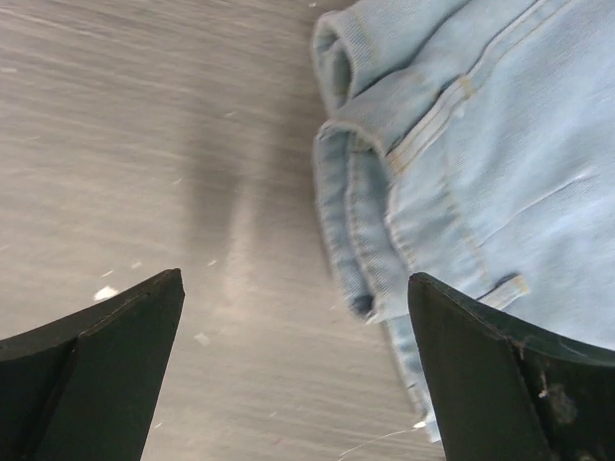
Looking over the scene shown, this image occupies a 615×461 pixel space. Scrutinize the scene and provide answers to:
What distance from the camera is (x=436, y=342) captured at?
121 mm

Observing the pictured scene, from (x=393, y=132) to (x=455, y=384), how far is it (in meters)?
0.099

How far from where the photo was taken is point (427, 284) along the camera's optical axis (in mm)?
130

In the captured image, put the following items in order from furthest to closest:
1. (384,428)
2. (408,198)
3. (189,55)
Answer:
(384,428) > (189,55) > (408,198)

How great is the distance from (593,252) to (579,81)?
9.5 centimetres

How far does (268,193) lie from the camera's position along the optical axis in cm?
22.5

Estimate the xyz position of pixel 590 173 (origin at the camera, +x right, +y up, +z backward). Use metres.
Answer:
(0.154, 0.031, -0.213)

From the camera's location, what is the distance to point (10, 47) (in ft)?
0.656

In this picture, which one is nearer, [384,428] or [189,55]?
[189,55]

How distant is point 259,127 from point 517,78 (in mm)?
133

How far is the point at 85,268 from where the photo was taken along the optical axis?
22.8 cm

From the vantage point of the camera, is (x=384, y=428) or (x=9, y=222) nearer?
(x=9, y=222)

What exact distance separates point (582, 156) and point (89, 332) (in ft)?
0.792

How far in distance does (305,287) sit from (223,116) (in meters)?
0.110

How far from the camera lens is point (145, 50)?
0.670 feet

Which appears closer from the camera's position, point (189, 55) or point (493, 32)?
point (493, 32)

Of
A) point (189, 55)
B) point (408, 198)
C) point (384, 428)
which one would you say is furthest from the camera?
point (384, 428)

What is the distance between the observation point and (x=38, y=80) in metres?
0.204

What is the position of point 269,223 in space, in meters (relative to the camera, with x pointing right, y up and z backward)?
(-0.022, 0.004, -0.229)

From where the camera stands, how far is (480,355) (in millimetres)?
92

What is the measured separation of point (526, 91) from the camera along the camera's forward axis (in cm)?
19.5

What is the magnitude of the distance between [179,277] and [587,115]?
0.714ft

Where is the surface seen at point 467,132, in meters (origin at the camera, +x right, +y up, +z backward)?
(0.077, 0.047, -0.189)
